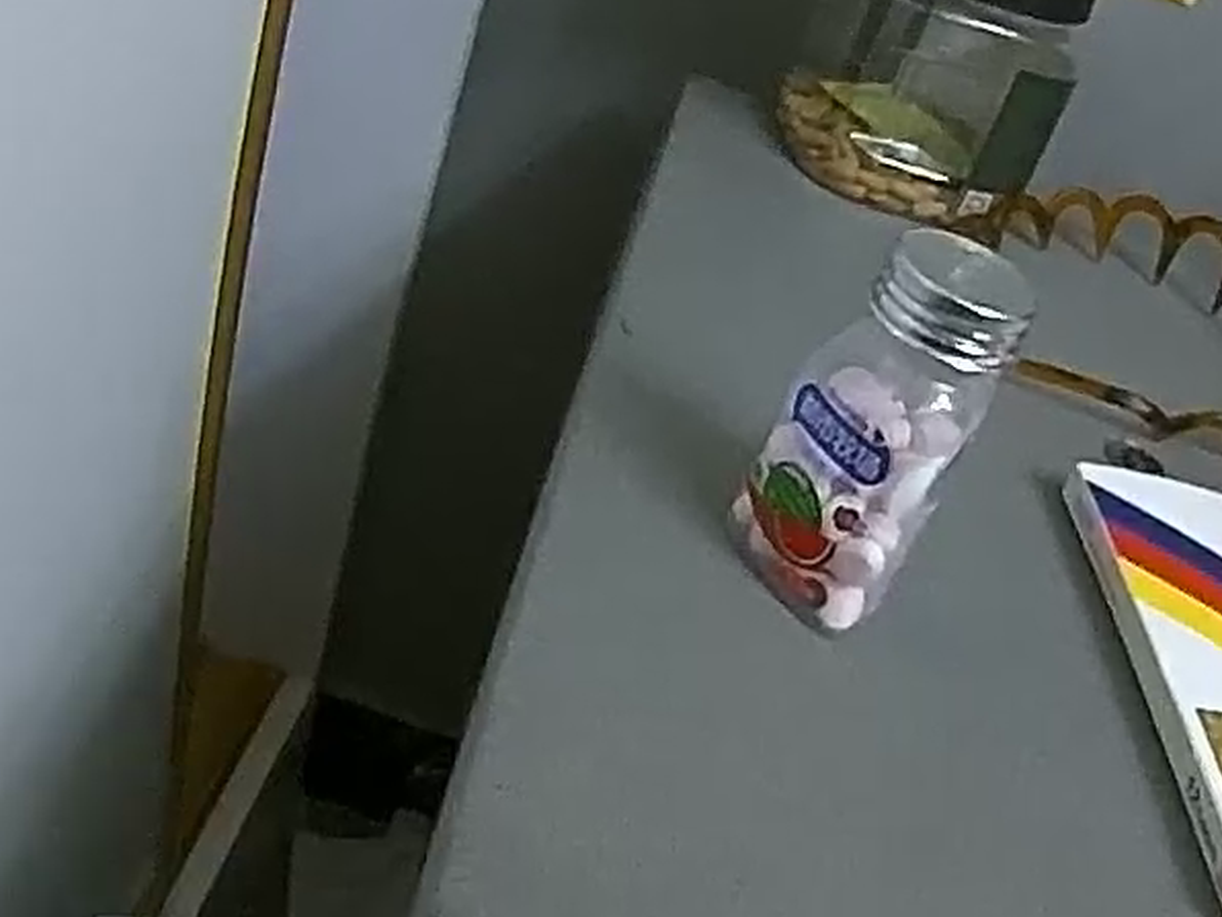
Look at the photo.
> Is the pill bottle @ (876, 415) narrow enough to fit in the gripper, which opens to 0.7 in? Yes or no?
No
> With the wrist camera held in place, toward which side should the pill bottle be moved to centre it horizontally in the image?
Left
